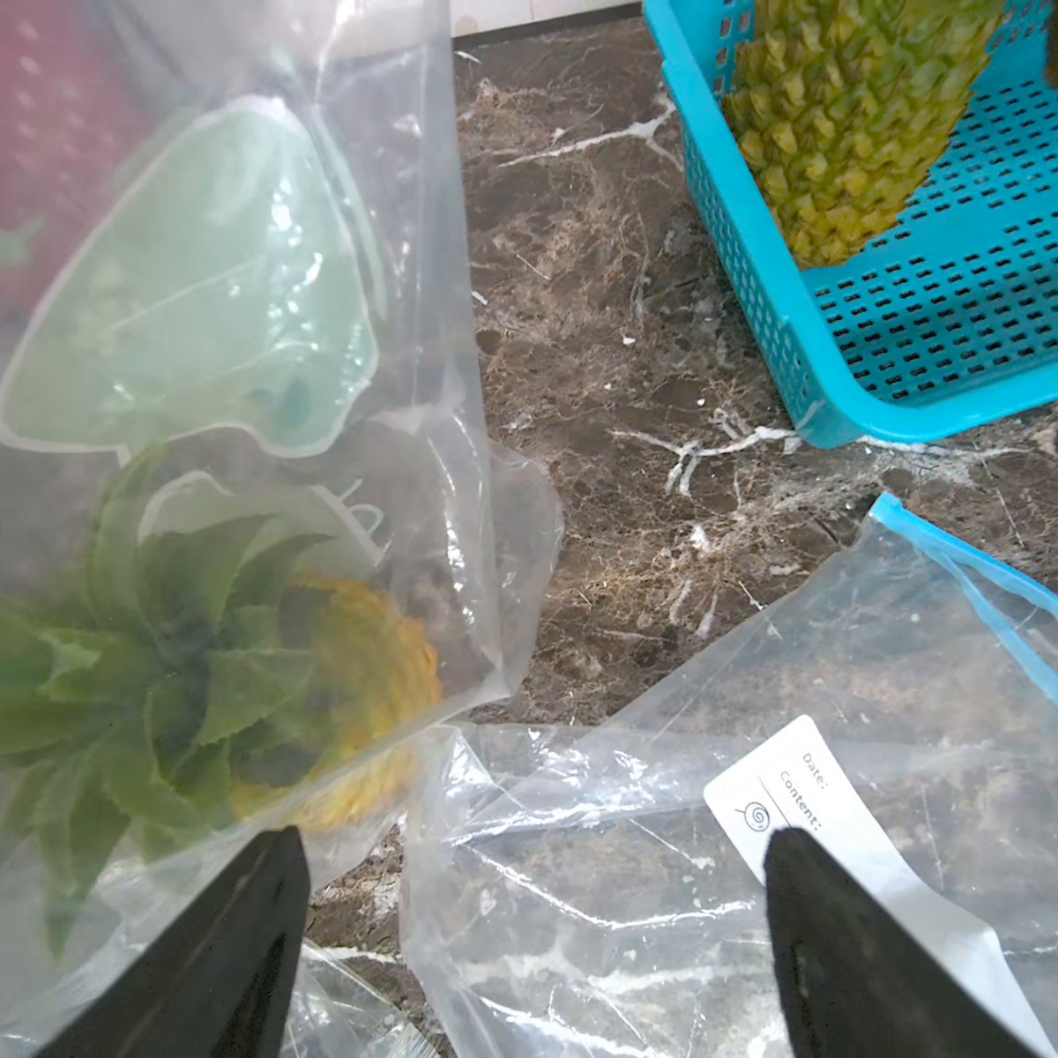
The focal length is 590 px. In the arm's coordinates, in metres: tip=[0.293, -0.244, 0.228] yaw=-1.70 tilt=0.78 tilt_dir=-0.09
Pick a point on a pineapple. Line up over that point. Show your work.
Pineapple: pixel (856, 75)
Going straight down, the gripper lands at: (546, 772)
Error right in the picture: about 0.137 m
Error up in the picture: about 0.267 m
Picture right, in the arm's axes = (cos(yaw), sin(yaw)) = (cos(-1.70), sin(-1.70)) = (-0.129, -0.992)
Picture up, in the arm's axes = (-sin(yaw), cos(yaw)) = (0.992, -0.129)
Move = error right * picture right + error up * picture up = 0.137 * (-0.129, -0.992) + 0.267 * (0.992, -0.129) = (0.247, -0.170) m
Target = tip + move = (0.293, -0.244) + (0.247, -0.170) = (0.540, -0.414) m
Length of the move = sqrt(0.247^2 + (-0.170)^2) = 0.300 m
Lined up before moving (within 0.02 m)? 0.300 >= 0.02, so no
